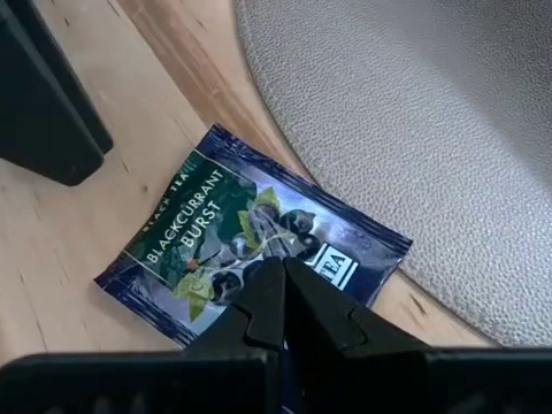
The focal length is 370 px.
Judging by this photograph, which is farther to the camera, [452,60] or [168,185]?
[452,60]

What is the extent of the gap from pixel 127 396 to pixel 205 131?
10.7 centimetres

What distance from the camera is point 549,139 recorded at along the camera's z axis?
13.5cm

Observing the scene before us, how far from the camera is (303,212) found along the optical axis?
122 mm

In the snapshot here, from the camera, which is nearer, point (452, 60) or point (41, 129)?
point (41, 129)

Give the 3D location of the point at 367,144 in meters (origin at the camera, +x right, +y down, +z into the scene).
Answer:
(0.031, -0.022, 0.132)

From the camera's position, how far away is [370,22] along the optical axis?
0.15 meters

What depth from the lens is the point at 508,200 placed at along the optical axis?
0.414ft

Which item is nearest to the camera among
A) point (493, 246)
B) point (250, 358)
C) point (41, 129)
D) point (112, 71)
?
point (250, 358)

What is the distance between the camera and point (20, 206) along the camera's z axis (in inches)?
4.67

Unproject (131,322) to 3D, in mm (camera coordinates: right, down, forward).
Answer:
(-42, 34, 107)

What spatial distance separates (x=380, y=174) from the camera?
5.04 inches

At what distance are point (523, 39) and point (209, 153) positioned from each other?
130mm

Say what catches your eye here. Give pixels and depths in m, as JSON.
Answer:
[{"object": "dark sachet", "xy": [251, 246], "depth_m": 0.117}, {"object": "mat", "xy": [452, 151], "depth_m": 0.132}]

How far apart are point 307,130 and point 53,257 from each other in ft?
0.31

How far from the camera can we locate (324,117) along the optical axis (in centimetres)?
13.5

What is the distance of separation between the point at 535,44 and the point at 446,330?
0.386ft

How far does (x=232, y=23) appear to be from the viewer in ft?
0.49
